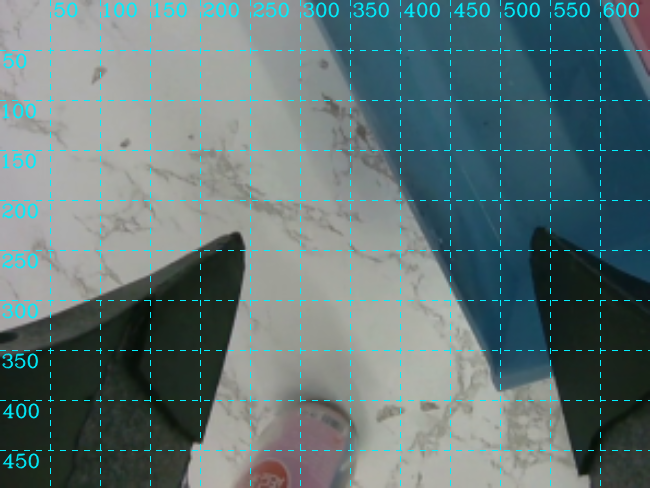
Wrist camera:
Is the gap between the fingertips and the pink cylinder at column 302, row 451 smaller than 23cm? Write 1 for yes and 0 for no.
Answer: 1
